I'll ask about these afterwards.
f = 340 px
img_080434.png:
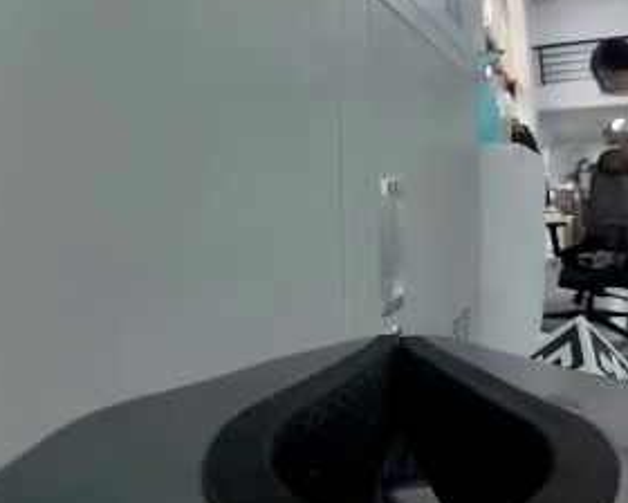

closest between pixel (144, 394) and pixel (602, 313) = pixel (144, 394)
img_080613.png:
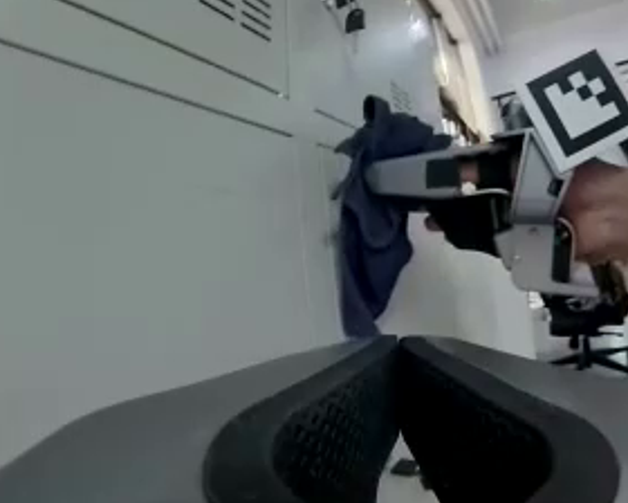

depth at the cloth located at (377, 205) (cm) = 25.6
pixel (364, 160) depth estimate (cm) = 25.3
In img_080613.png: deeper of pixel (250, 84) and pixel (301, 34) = pixel (301, 34)
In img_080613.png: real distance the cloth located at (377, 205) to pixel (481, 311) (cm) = 38.4
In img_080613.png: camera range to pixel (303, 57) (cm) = 26.6
